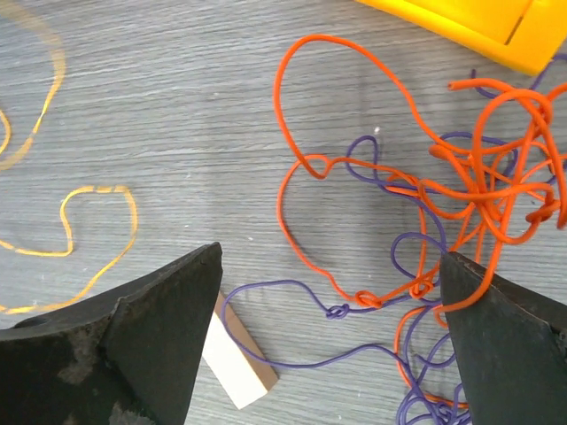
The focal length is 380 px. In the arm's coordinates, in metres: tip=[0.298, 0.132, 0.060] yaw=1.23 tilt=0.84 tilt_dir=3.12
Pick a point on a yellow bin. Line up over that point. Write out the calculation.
Yellow bin: pixel (512, 30)
Spot straight below the gripper: (361, 238)
Error right in the picture ≈ 0.063 m
Error up in the picture ≈ 0.083 m
Picture right, in the arm's axes = (cos(yaw), sin(yaw)) = (cos(1.23), sin(1.23)) = (0.334, 0.942)
Picture up, in the arm's axes = (-sin(yaw), cos(yaw)) = (-0.942, 0.334)
Move = error right × picture right + error up × picture up = 0.063 × (0.334, 0.942) + 0.083 × (-0.942, 0.334) = (-0.057, 0.087) m
Goal = tip + move = (0.298, 0.132) + (-0.057, 0.087) = (0.241, 0.219) m
Distance to move = √((-0.057)² + 0.087²) = 0.104 m
Lined up already (within 0.02 m)? 0.104 ≥ 0.02, so no
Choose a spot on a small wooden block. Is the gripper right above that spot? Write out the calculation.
Small wooden block: pixel (246, 376)
Spot straight below the gripper: (361, 238)
Error right in the picture ≈ -0.061 m
Error up in the picture ≈ -0.079 m
Picture right, in the arm's axes = (cos(yaw), sin(yaw)) = (cos(1.23), sin(1.23)) = (0.334, 0.942)
Picture up, in the arm's axes = (-sin(yaw), cos(yaw)) = (-0.942, 0.334)
Move = error right × picture right + error up × picture up = -0.061 × (0.334, 0.942) + (-0.079) × (-0.942, 0.334) = (0.054, -0.084) m
Goal = tip + move = (0.298, 0.132) + (0.054, -0.084) = (0.352, 0.048) m
Distance to move = √(0.054² + (-0.084)²) = 0.100 m
Lined up (within 0.02 m)? 0.100 ≥ 0.02, so no
